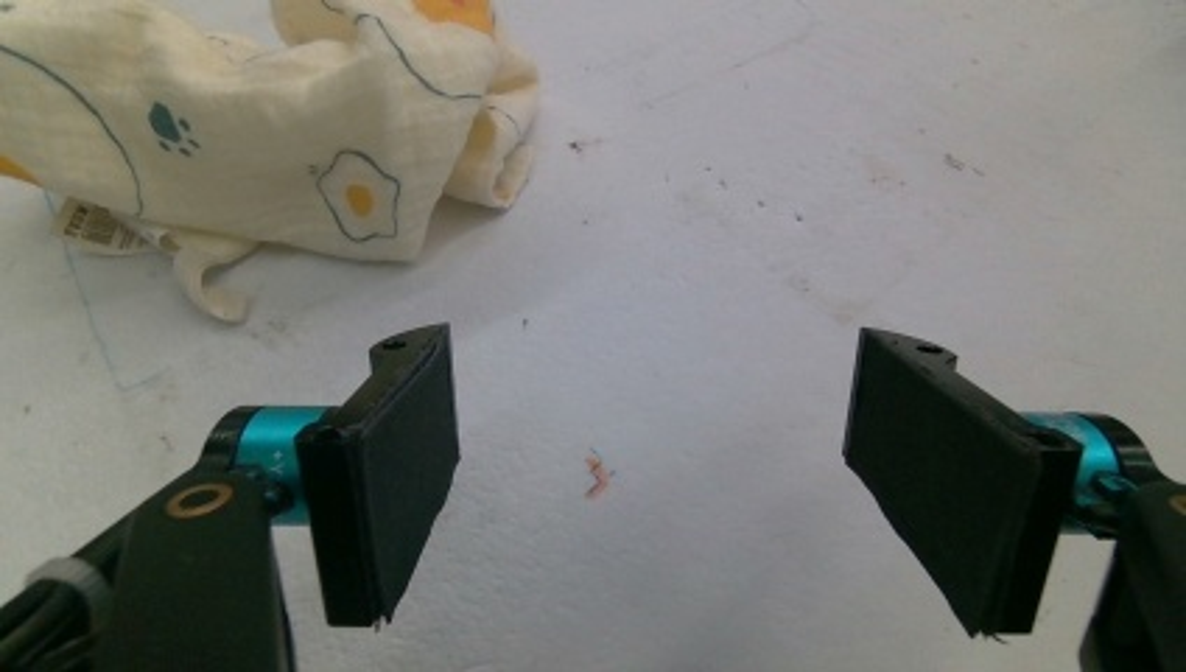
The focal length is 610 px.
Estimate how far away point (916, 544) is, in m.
0.085
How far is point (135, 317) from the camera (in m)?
0.185
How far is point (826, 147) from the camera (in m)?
0.240
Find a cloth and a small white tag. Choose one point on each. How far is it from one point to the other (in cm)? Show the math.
Cloth: pixel (241, 147), depth ≈ 16.4 cm
Small white tag: pixel (88, 228), depth ≈ 20.2 cm
Difference in the image plane ≈ 7.5 cm
Depth difference = 20.2 - 16.4 = 3.8 cm
Distance = √(difference in the image plane² + depth difference²) = √(7.5² + 3.8²) = 8.4 cm
